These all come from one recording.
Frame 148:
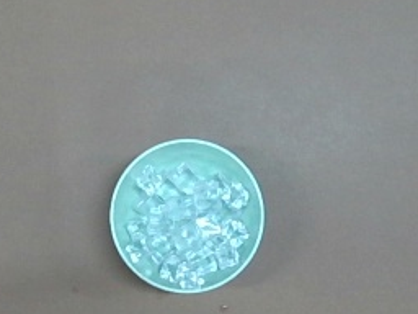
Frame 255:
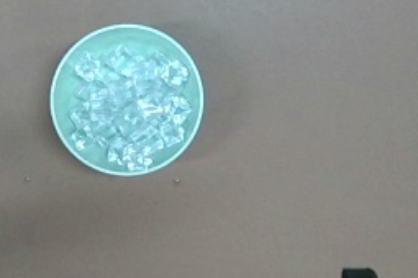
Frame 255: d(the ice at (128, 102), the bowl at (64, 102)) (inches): 2.3
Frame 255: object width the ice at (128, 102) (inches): 4.0
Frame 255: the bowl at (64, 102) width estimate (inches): 5.4
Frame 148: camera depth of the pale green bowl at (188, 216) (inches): 22.6
